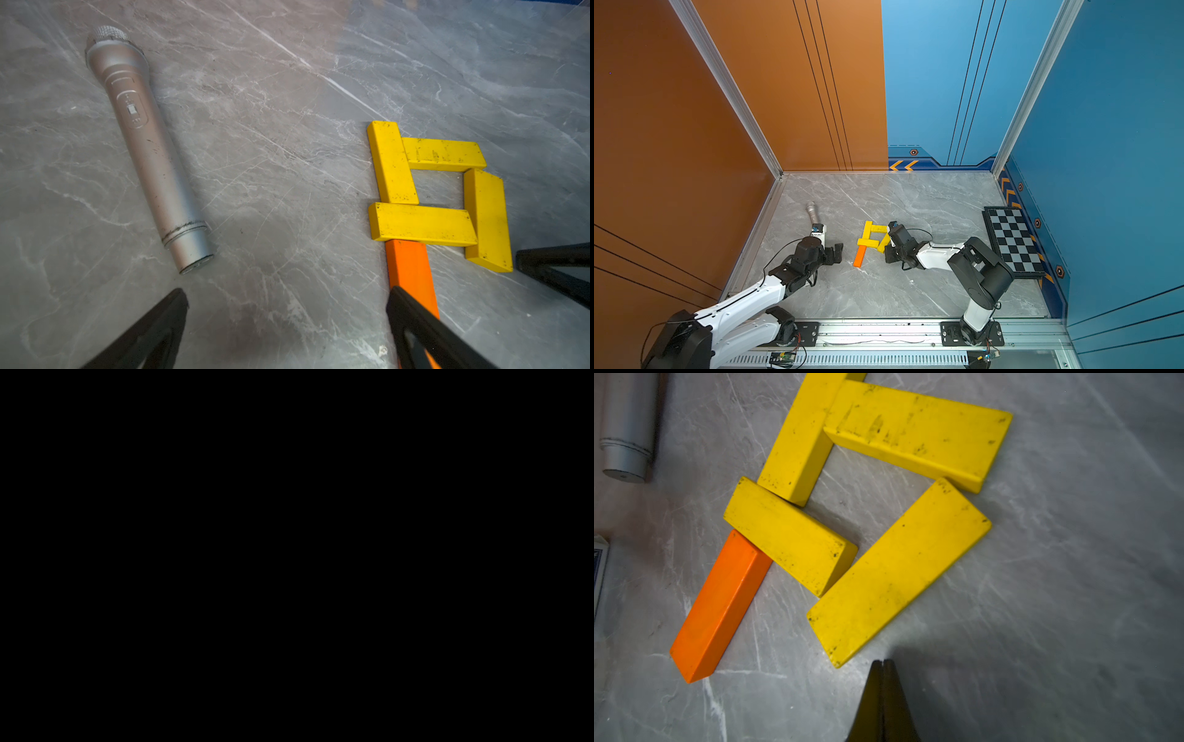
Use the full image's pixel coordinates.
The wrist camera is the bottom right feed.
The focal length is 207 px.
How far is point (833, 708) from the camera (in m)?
0.108
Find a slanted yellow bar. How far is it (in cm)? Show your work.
Pixel: (897, 570)
Endpoints: (822, 645), (968, 500)
Span in pixels = √((968 - 822)² + (645 - 500)²) = 206 px
Actual span ≈ 9.0 cm
Distance = focal length · actual span / span in pixels = 207 · 9.0 / 206 = 9.0 cm
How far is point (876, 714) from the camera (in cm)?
6.4
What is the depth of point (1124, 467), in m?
0.081
